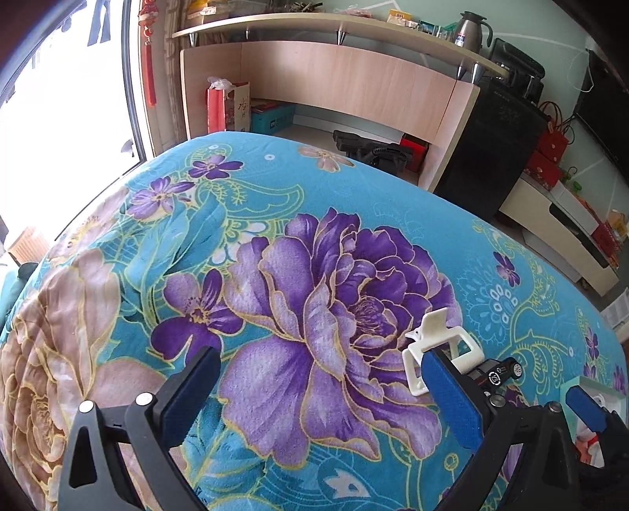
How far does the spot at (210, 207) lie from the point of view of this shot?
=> 20.7 centimeters.
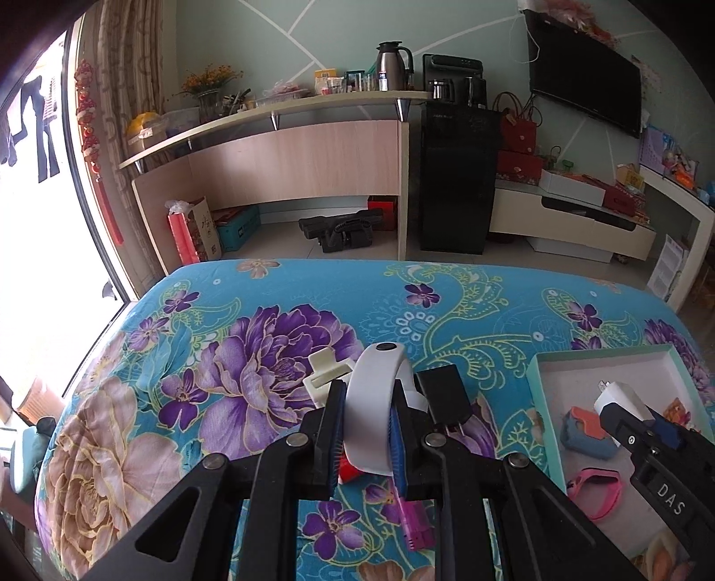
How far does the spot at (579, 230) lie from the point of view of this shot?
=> 107.1 centimeters.
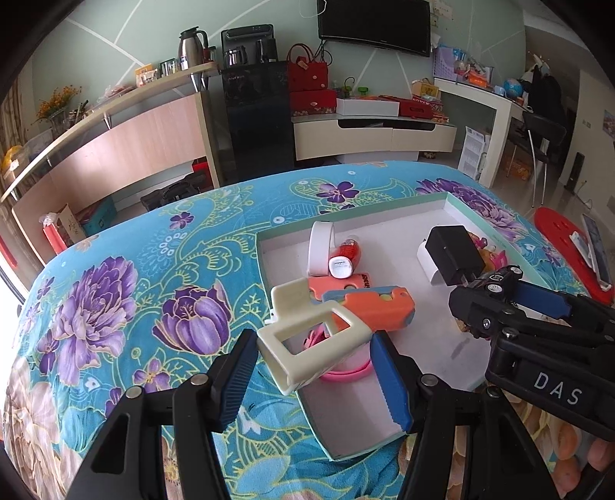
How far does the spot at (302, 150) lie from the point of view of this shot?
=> 120.3 centimeters.
